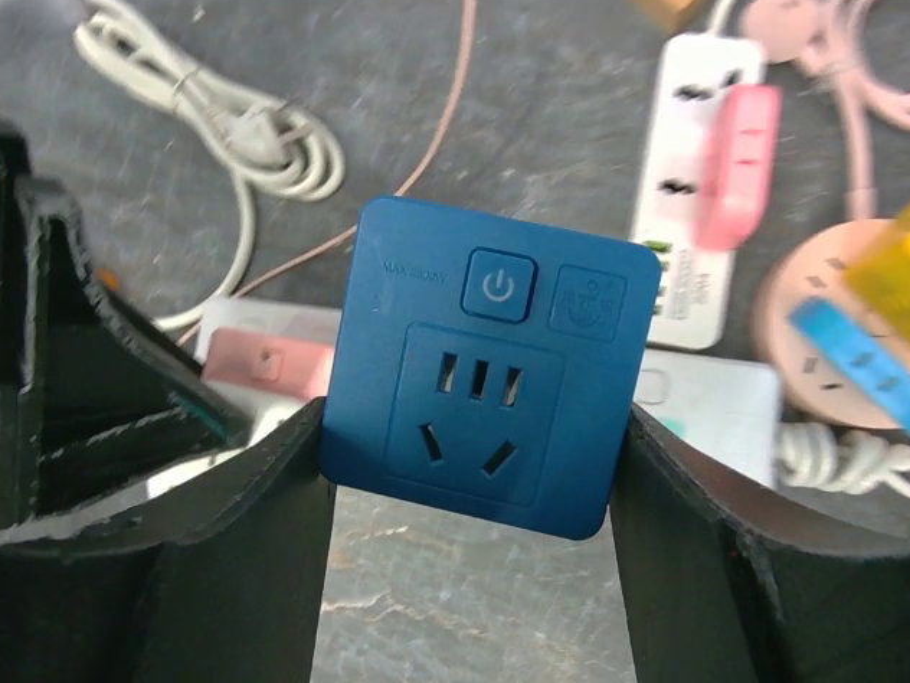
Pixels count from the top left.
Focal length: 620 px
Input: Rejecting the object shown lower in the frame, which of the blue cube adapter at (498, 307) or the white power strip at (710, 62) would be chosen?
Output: The white power strip.
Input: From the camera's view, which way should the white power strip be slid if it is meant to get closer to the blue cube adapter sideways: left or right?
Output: Left.
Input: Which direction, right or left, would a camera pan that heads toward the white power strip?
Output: Right.
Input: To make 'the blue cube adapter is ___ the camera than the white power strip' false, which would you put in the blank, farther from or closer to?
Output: Farther from.
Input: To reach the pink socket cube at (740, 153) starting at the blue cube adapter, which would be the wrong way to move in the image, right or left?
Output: Left.
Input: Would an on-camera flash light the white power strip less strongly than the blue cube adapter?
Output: Yes.
